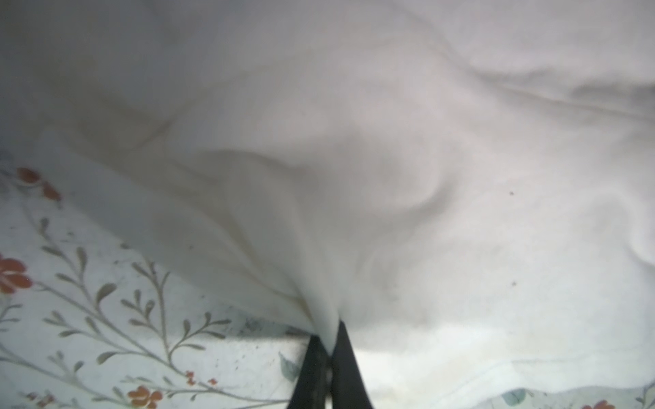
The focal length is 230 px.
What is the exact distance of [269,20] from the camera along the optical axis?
64mm

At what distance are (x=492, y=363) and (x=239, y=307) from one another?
116mm

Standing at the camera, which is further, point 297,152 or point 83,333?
point 83,333

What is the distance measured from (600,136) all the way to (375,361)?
0.369ft

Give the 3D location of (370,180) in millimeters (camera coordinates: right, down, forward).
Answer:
(14, -8, 77)

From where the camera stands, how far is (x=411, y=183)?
0.08 metres

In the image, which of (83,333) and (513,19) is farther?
(83,333)

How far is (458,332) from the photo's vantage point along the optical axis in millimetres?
96

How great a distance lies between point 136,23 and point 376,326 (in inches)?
4.97

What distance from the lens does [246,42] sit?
66 mm

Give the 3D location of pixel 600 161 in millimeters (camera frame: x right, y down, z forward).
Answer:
(87, -13, 73)

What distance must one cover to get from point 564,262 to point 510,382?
0.213ft

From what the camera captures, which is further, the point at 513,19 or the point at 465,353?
the point at 465,353

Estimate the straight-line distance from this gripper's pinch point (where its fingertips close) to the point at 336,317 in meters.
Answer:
0.009

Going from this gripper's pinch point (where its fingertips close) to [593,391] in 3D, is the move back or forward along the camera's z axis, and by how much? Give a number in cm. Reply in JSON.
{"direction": "forward", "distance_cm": 2.3}

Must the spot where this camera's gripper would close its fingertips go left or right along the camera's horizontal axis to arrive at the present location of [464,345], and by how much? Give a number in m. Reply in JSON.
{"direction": "right", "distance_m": 0.060}

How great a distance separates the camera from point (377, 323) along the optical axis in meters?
0.10

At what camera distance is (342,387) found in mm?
63

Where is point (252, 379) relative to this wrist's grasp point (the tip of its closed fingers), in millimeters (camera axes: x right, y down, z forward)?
(-35, 28, 16)

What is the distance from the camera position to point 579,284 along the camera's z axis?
8.7cm

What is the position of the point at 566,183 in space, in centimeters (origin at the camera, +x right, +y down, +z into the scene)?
(7.9, -0.7, 7.6)

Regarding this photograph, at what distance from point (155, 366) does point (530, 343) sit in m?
0.17

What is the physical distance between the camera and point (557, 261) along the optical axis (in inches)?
3.32

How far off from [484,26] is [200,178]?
0.10 m

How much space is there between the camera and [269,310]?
97mm
